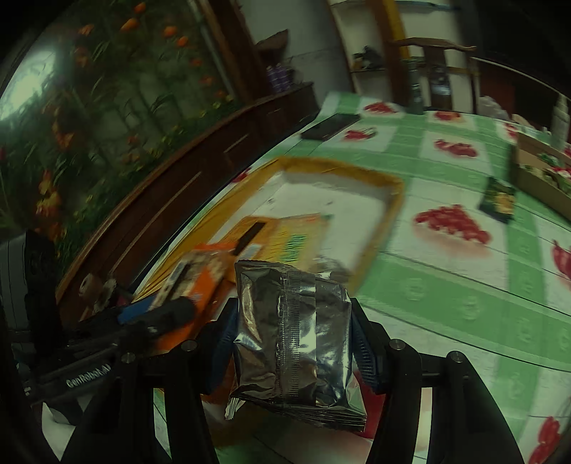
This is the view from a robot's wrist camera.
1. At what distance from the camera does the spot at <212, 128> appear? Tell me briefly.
Around 101.3 cm.
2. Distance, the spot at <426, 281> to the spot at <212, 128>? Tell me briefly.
Best guess: 120.9 cm.
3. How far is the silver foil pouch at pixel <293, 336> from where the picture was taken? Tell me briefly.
Close to 9.6 cm.
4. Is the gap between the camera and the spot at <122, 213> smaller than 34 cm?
no
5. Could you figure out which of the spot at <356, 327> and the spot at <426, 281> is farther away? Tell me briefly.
The spot at <426, 281>.
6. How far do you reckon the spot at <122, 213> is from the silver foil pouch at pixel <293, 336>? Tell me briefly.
They're about 97.1 cm apart.
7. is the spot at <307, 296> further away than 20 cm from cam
no
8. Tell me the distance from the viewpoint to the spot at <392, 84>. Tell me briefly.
Roughly 101.4 cm.
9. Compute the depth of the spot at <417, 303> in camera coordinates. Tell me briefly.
Somewhere near 15.7 cm.
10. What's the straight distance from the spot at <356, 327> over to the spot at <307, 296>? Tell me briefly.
About 2.9 cm apart.
